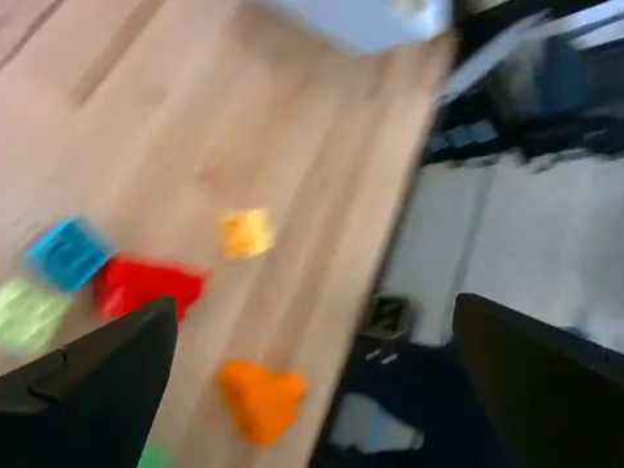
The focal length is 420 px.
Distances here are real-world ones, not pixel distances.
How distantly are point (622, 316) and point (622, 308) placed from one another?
87mm

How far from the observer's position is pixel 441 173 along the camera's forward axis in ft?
7.344

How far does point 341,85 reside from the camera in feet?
1.418

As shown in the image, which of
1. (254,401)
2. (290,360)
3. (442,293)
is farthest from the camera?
(442,293)

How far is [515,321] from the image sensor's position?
90mm

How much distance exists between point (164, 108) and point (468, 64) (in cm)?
44.0

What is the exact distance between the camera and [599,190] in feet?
14.349

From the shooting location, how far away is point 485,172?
2619mm

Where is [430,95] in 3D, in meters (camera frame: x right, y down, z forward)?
(0.153, -0.180, 0.561)

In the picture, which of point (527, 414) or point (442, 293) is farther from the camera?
point (442, 293)

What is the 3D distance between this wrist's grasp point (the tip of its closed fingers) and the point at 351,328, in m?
0.336

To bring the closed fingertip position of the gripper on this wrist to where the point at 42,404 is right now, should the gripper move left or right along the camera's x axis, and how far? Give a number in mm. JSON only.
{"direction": "left", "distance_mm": 38}

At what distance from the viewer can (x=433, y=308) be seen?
2.156 m

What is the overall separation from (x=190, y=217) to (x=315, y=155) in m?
0.147

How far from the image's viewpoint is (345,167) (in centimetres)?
43.3

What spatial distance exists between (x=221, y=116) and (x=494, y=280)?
2648mm

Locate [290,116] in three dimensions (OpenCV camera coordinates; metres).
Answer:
(-0.020, -0.106, 0.380)

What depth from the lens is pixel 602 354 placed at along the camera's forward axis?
7.6 centimetres

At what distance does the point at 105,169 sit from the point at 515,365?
257mm

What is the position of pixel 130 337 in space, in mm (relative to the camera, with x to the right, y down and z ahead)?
(-35, 20, 77)

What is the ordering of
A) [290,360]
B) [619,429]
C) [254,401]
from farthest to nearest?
[290,360], [254,401], [619,429]

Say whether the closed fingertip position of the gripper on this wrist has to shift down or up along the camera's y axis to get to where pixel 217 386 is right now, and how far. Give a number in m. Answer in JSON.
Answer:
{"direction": "down", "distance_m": 0.098}

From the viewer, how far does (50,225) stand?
23.8cm

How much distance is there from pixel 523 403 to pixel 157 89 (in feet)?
0.945

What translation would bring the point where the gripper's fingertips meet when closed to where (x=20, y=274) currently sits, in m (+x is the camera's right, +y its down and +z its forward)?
(-0.168, 0.003, 0.117)

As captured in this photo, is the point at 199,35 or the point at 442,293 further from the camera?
the point at 442,293
